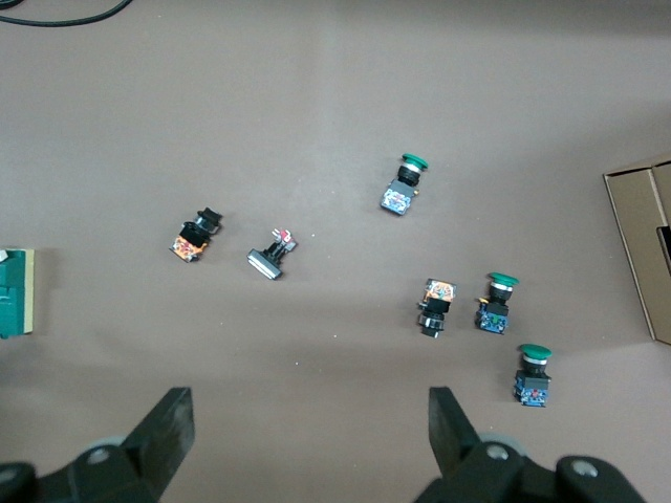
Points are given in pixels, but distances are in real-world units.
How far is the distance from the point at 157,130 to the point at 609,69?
632 mm

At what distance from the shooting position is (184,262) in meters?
0.575

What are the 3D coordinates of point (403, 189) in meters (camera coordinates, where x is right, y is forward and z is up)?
(0.087, 0.542, 0.085)

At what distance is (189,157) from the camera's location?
1.870 feet

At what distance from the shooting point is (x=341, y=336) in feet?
1.880

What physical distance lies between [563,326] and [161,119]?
635 mm

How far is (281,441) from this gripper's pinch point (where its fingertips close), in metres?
0.472

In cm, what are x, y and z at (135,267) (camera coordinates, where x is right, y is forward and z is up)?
(-29.0, 57.8, -2.1)

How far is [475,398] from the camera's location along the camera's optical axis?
0.571 metres

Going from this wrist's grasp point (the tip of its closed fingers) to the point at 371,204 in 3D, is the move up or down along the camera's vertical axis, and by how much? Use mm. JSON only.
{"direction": "up", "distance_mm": 127}

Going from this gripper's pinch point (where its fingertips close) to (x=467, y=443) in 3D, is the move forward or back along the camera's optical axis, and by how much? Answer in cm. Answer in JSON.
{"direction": "back", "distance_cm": 5.1}

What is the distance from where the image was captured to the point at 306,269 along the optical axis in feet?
1.874

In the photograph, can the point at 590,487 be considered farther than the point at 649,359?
No

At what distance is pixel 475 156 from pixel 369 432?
41.6 cm

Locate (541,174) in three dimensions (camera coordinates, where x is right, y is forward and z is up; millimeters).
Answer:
(281, 558, 109)

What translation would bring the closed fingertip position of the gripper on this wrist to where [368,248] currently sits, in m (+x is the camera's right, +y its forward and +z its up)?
(0.053, 0.404, 0.066)

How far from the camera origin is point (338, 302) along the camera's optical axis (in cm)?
57.1

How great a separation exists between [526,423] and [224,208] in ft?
1.722

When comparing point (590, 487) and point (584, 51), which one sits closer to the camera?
point (590, 487)

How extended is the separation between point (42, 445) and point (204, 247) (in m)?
0.380

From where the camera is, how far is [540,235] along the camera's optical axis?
1.839 feet

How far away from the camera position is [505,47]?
21.78 inches

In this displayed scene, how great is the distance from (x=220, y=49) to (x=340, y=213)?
11.17 inches

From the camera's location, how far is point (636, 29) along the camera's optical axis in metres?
0.548

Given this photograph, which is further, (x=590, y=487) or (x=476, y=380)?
(x=476, y=380)
